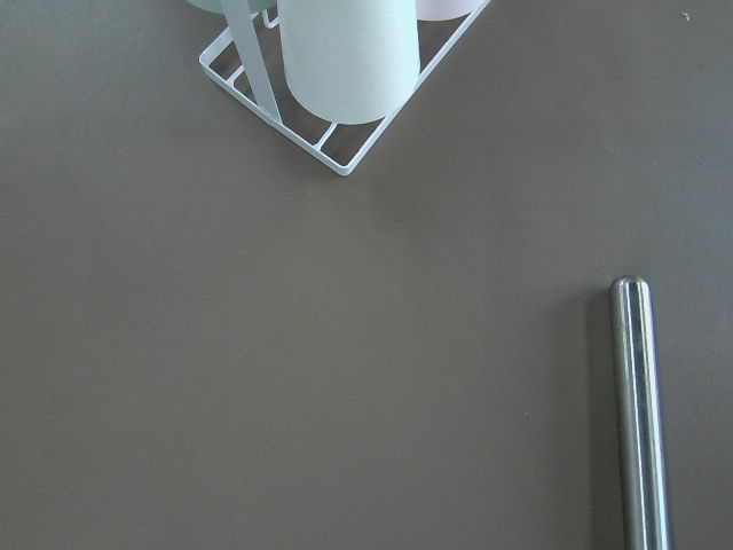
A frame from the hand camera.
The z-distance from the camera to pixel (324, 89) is 10.6 inches.
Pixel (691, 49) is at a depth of 15.6 inches.
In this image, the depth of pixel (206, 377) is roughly 13.6 inches.
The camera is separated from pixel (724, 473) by 13.4 inches.
